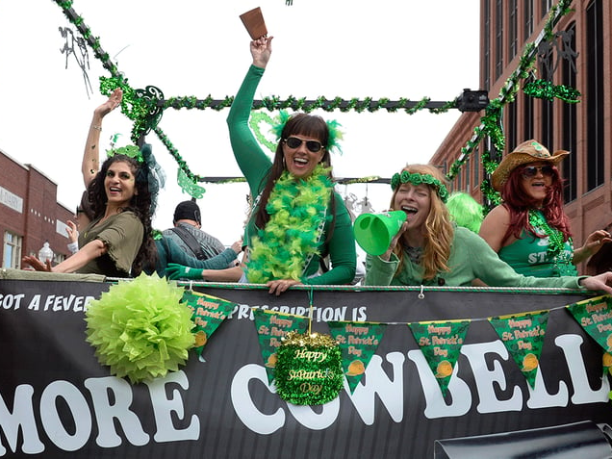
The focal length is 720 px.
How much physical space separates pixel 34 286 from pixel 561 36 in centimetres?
399

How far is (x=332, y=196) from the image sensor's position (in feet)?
11.2

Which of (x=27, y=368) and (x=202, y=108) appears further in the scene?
(x=202, y=108)

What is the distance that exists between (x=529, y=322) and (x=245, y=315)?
1.20 m

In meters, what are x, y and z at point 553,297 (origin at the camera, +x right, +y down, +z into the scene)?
(1.07, 0.30, 3.08)

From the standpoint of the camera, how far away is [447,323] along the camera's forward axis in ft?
9.73

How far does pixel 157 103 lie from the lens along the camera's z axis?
7415 mm

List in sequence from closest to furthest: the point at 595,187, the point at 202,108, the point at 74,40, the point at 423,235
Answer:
the point at 423,235
the point at 74,40
the point at 202,108
the point at 595,187

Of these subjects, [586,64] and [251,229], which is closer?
[251,229]

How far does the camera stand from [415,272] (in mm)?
3365

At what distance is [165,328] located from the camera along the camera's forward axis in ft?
9.15

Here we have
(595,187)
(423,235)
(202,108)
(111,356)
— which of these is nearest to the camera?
(111,356)

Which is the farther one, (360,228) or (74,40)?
(74,40)

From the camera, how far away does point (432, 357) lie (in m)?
2.96

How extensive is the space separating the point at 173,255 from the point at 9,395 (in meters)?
2.05

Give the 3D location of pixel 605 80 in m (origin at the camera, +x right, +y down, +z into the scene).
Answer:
(8.10, -4.03, 19.22)

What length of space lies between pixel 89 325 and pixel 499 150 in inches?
201

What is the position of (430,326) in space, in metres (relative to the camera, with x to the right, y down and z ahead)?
(0.52, 0.40, 2.96)

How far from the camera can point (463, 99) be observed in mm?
6881

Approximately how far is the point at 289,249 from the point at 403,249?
0.58m

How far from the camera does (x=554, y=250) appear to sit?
3699 mm

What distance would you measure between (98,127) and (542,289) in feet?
10.2

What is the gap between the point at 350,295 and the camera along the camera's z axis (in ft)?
9.93
